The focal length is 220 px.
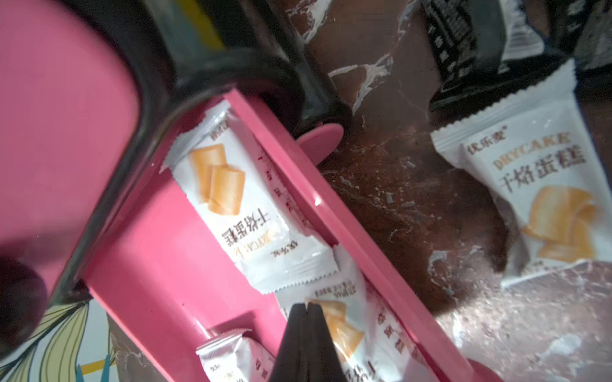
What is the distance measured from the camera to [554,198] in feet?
0.303

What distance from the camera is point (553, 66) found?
0.091 m

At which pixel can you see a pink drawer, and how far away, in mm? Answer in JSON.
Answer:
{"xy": [157, 260], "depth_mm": 163}

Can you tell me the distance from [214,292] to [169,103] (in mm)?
134

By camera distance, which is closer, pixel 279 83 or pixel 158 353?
pixel 279 83

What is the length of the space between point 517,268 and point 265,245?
116 millimetres

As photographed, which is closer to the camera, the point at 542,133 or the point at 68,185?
the point at 68,185

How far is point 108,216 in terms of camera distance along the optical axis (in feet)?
0.270

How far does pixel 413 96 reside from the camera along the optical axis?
0.449ft

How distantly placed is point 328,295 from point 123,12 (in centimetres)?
10.2

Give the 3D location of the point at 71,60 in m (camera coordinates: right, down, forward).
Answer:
(-0.041, -0.021, 0.038)

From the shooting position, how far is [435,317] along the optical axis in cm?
14.0

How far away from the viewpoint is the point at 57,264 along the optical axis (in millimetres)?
85

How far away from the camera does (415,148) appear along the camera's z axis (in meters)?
0.138

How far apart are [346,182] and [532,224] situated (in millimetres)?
97

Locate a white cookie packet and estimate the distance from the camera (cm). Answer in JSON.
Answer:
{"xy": [356, 322], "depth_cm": 9.6}

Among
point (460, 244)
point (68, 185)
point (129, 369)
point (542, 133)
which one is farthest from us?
point (129, 369)

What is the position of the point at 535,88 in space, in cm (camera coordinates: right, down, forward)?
(9.3, -3.9, 9.0)

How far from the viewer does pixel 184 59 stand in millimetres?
54
